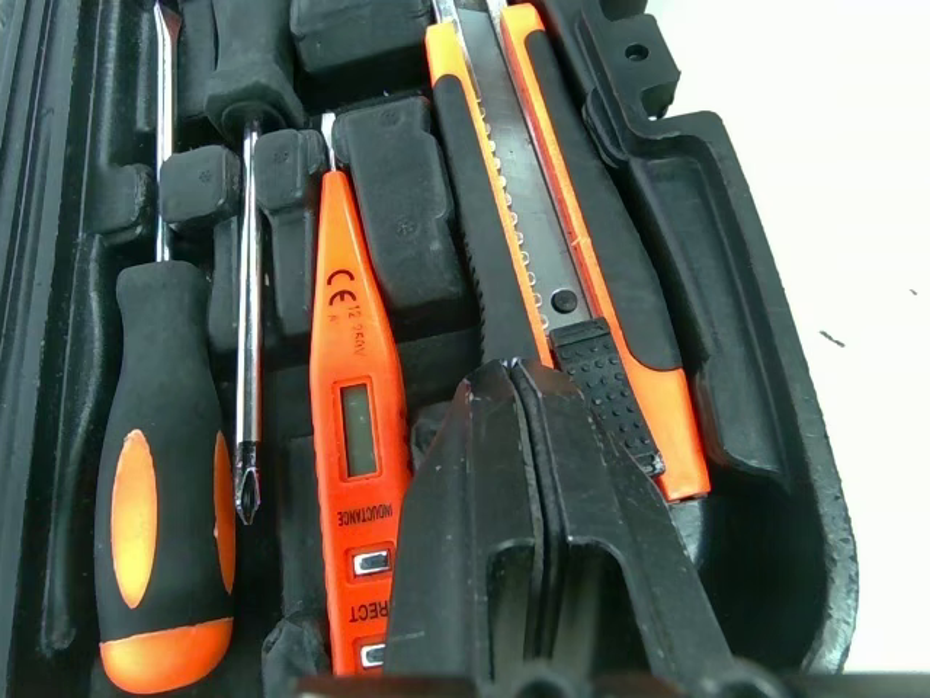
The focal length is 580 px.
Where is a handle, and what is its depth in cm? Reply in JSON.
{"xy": [166, 519], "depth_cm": 10.3}
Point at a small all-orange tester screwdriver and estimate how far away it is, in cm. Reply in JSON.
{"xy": [356, 381], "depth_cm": 11.0}
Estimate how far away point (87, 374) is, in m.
0.118
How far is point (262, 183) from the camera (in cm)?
12.9
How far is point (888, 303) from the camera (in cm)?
12.2
